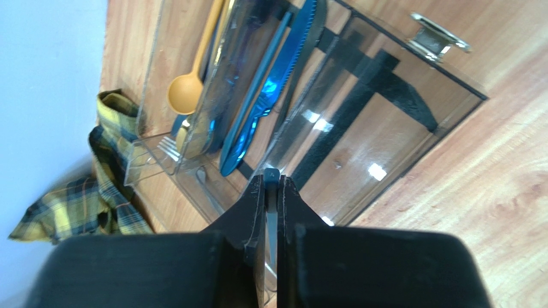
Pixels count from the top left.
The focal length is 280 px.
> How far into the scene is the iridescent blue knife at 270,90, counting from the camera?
~265 mm
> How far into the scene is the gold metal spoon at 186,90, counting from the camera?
~303 mm
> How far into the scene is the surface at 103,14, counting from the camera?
~401 mm
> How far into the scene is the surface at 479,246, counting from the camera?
~198 mm
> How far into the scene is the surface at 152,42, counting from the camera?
~359 mm
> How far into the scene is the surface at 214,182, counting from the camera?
~343 mm
